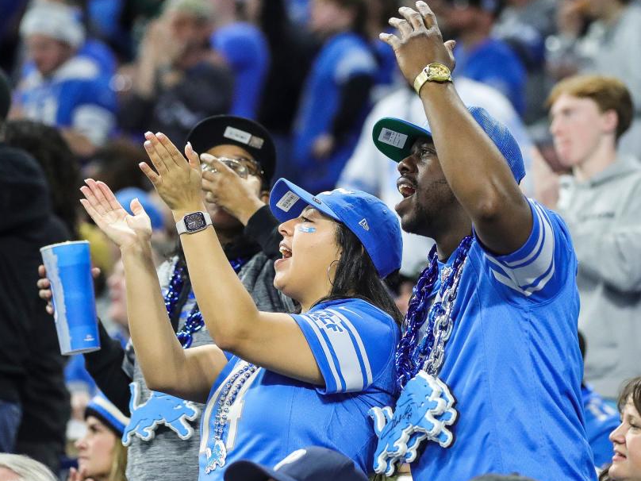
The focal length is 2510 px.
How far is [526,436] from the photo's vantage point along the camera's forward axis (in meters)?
6.69

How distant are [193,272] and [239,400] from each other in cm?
58

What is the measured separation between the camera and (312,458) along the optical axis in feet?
22.1

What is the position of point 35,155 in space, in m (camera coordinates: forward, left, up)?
(13.21, 1.50, 0.44)

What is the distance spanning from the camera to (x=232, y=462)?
6.95m

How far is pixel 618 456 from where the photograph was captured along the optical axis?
8.47 meters

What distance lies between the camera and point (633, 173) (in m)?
12.2

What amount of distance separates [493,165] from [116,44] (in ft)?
62.6

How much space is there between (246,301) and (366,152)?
8482 mm

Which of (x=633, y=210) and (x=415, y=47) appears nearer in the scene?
(x=415, y=47)

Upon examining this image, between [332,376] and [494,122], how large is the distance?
34.5 inches

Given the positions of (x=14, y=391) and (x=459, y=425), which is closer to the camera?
(x=459, y=425)

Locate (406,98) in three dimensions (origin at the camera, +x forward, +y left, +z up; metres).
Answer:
(14.83, -0.51, 0.84)

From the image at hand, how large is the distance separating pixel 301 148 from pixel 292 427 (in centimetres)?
1308

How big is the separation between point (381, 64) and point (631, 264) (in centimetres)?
965

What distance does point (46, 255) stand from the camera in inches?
347

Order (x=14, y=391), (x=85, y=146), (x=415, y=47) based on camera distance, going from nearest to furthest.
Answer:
(x=415, y=47), (x=14, y=391), (x=85, y=146)

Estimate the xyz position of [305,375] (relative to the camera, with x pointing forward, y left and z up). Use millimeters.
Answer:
(7184, 42, -387)

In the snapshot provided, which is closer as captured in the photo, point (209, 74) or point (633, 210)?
point (633, 210)

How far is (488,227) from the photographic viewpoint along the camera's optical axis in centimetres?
641

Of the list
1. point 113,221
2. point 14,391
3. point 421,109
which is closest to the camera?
point 113,221

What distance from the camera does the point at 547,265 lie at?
21.7 feet

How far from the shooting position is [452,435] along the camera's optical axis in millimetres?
6870
